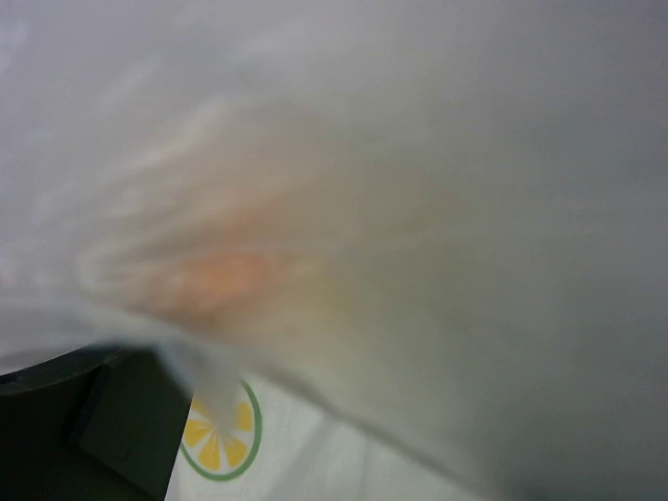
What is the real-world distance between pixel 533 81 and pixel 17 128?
381 mm

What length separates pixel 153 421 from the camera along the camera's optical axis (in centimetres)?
10.5

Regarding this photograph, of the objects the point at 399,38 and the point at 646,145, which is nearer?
the point at 646,145

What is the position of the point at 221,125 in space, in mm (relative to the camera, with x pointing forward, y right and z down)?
(266, -70, -80)

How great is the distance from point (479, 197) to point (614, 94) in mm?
71

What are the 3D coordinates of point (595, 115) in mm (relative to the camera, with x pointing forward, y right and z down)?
(181, 118, -59)

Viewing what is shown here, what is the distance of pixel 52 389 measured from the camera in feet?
0.224

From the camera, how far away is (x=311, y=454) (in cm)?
20.7

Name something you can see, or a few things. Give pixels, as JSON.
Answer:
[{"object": "orange fruit", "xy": [214, 280]}]

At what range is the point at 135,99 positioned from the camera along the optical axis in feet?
0.968

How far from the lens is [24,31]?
32.8 cm

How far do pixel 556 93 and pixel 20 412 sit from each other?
22.0 centimetres

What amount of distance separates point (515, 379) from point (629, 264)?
108mm

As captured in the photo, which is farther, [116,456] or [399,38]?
[399,38]

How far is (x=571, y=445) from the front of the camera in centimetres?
7.6

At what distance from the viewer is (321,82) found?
242 millimetres

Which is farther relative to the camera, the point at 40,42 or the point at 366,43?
the point at 40,42

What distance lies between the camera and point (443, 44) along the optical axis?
0.213 metres
